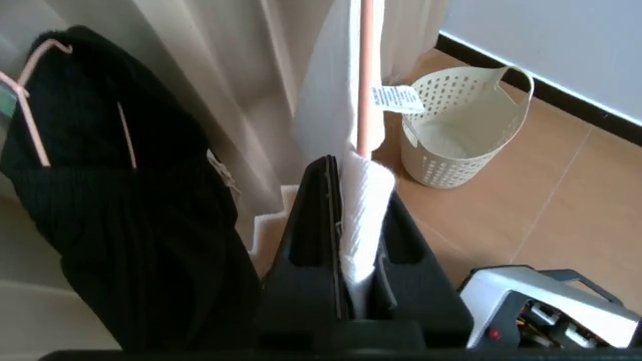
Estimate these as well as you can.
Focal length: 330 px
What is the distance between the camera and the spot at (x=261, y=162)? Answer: 39.8 in.
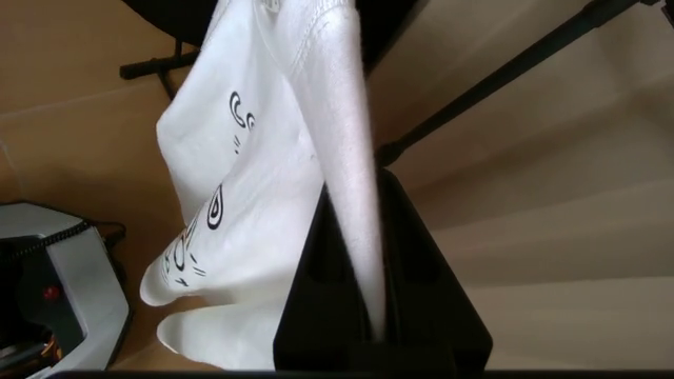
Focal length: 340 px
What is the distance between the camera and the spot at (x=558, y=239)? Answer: 24.7 in.
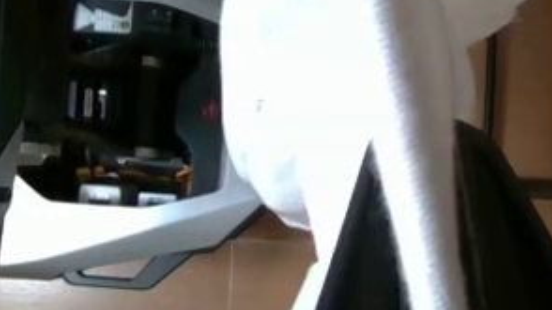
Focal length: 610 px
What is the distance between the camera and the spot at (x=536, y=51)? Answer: 43.1 in.
